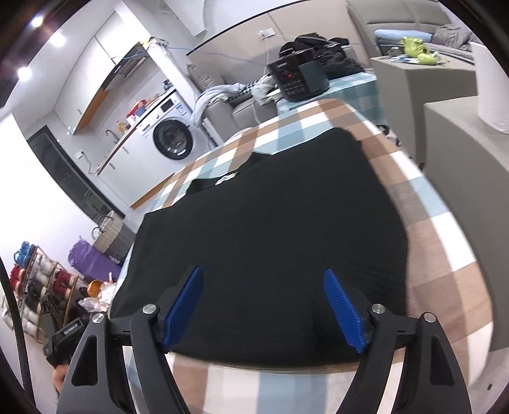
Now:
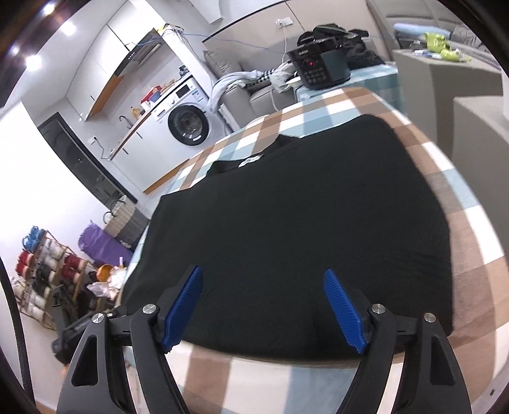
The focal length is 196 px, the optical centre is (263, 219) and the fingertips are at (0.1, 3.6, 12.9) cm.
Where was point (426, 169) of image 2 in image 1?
[391, 179]
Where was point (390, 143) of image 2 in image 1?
[356, 156]
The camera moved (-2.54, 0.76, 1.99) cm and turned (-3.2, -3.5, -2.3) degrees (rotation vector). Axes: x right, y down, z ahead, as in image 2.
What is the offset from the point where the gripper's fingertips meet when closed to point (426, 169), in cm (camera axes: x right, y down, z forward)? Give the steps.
Same point in image 1: (391, 179)
Lens distortion: too large to triangulate
Depth ≈ 18.7 cm
Right of the camera ≈ 21.7 cm
Down from the camera ≈ -6.7 cm
Offset = (right, down, depth) - fingertips = (21.7, -6.7, 18.7) - (0.1, 3.6, 12.9) = (21.6, -10.3, 5.8) cm
Between the fingers? no
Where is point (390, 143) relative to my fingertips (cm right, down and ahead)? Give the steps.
Same point in image 1: (356, 156)
Lens distortion: too large to triangulate
Depth ≈ 20.5 cm
Right of the camera ≈ 16.9 cm
Down from the camera ≈ -10.0 cm
Offset = (right, down, depth) - fingertips = (16.9, -10.0, 20.5) - (0.1, 3.6, 12.9) = (16.8, -13.6, 7.6) cm
Between the fingers? no
